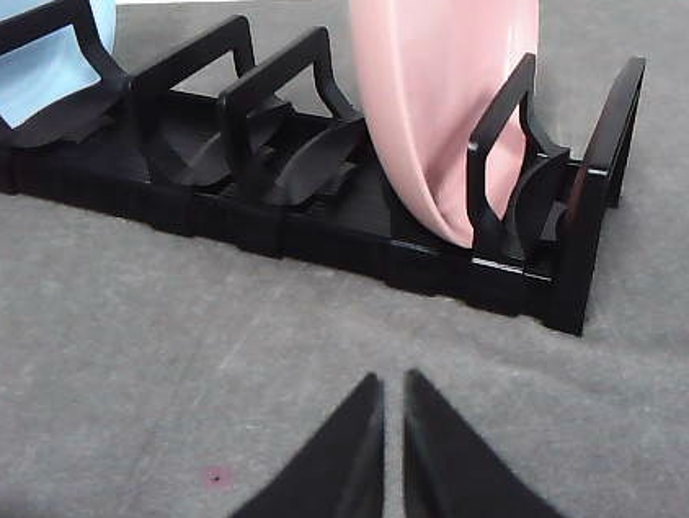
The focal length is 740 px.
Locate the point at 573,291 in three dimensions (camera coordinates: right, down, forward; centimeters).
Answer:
(9.3, 1.3, 29.6)

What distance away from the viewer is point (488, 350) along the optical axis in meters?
0.300

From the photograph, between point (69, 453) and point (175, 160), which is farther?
point (175, 160)

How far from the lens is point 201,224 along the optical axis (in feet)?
1.210

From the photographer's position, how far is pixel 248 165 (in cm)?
35.4

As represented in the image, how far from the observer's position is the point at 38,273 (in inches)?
14.03

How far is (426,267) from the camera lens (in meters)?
0.322

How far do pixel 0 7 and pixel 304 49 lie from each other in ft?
0.650

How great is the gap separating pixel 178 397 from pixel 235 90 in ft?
0.451

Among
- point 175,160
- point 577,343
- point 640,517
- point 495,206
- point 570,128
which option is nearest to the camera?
point 640,517

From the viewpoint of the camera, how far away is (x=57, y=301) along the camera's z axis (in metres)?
0.338

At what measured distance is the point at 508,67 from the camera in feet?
1.302

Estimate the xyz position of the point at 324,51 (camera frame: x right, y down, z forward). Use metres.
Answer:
(-0.011, -0.114, 0.403)

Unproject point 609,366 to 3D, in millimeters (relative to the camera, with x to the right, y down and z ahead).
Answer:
(105, 43, 290)

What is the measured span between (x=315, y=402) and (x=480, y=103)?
189mm

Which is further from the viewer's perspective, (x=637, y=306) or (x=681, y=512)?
(x=637, y=306)

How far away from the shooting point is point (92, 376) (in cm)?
30.0

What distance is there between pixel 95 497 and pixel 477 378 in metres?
0.141

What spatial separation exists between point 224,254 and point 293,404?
4.18 inches

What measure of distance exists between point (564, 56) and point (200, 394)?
406 mm

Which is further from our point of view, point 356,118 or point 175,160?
point 356,118

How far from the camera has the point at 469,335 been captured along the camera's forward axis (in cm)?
30.8

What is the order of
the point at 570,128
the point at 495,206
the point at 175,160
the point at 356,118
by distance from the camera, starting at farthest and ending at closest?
1. the point at 570,128
2. the point at 356,118
3. the point at 175,160
4. the point at 495,206
